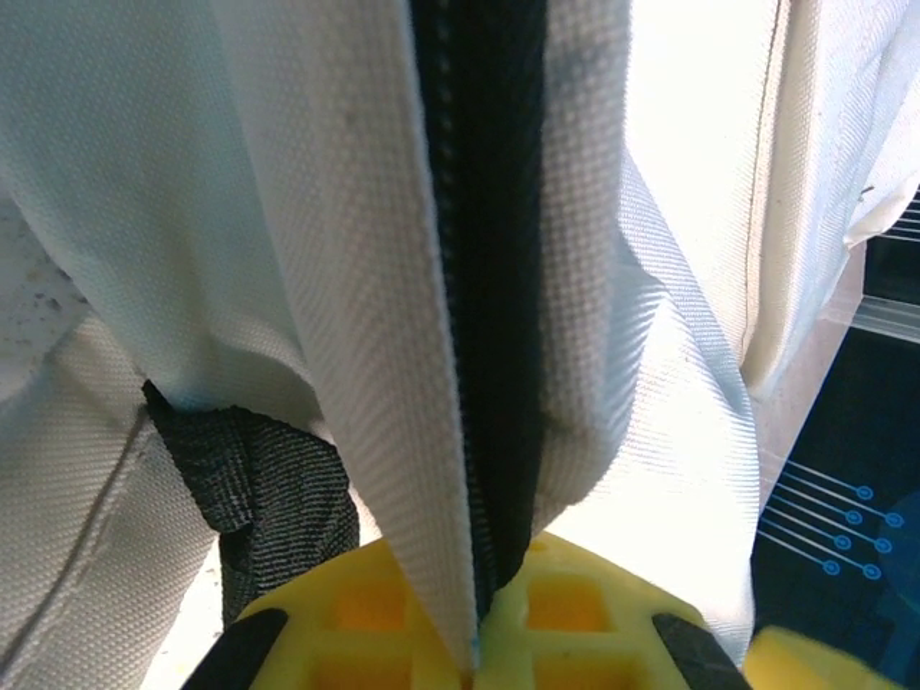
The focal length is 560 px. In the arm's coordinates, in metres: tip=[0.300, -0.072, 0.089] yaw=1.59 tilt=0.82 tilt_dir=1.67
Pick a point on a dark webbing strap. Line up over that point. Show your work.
Dark webbing strap: pixel (273, 503)
Going straight down, the gripper lands at: (304, 434)
Offset right in the image ≈ -0.010 m
Offset up in the image ≈ -0.012 m
Image right, in the arm's axes = (cos(yaw), sin(yaw)) = (cos(1.59), sin(1.59)) = (-0.019, 1.000)
Image up, in the arm's axes = (-sin(yaw), cos(yaw)) = (-1.000, -0.019)
Move = offset right × image right + offset up × image up = -0.010 × (-0.019, 1.000) + (-0.012) × (-1.000, -0.019) = (0.012, -0.010) m
Goal = tip + move = (0.300, -0.072) + (0.012, -0.010) = (0.312, -0.082) m
Length of the move = √(0.012² + (-0.010)²) = 0.016 m
Lined up to begin with (within 0.02 m)? 0.016 < 0.02, so yes
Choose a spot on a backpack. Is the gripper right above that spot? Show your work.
Backpack: pixel (173, 216)
Going straight down, the gripper lands at: (304, 434)
Offset right in the image ≈ -0.015 m
Offset up in the image ≈ 0.050 m
Image right, in the arm's axes = (cos(yaw), sin(yaw)) = (cos(1.59), sin(1.59)) = (-0.019, 1.000)
Image up, in the arm's axes = (-sin(yaw), cos(yaw)) = (-1.000, -0.019)
Move = offset right × image right + offset up × image up = -0.015 × (-0.019, 1.000) + 0.050 × (-1.000, -0.019) = (-0.050, -0.016) m
Goal = tip + move = (0.300, -0.072) + (-0.050, -0.016) = (0.250, -0.088) m
Length of the move = √((-0.050)² + (-0.016)²) = 0.052 m
Lined up (within 0.02 m)? 0.052 ≥ 0.02, so no
